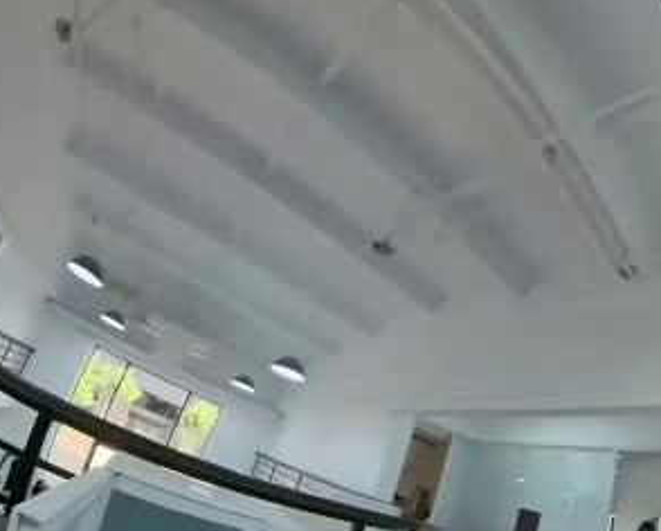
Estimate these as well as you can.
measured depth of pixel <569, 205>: 232cm
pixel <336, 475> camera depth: 452cm
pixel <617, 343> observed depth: 223cm
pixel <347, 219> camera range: 411cm
